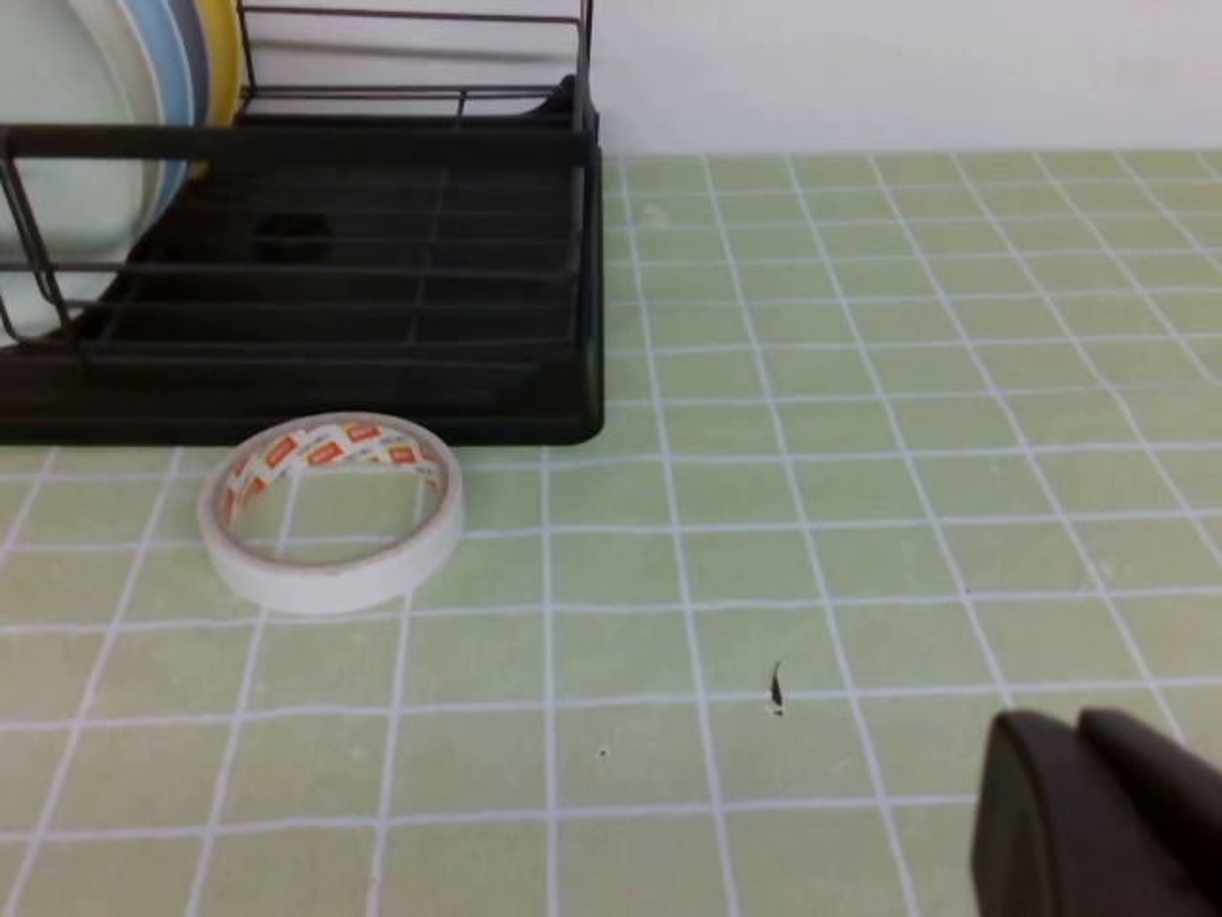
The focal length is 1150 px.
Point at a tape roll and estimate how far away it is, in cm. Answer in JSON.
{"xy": [319, 440], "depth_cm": 42.6}
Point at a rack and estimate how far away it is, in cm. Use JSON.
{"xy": [426, 237], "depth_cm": 53.5}
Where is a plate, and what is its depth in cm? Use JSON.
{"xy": [58, 77], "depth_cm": 45.5}
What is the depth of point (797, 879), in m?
0.302
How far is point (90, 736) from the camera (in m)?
0.335
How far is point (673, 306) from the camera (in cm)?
51.7
